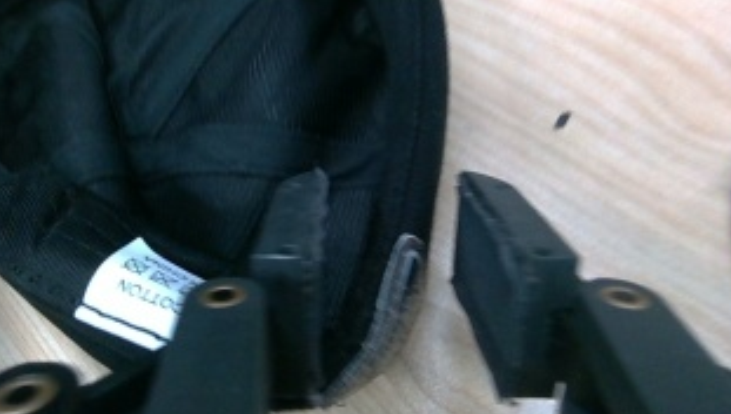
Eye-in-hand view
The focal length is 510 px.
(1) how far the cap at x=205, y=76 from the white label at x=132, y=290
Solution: 0.086m
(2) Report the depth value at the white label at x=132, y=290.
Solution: 0.100m
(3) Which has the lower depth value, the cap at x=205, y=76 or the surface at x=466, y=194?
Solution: the surface at x=466, y=194
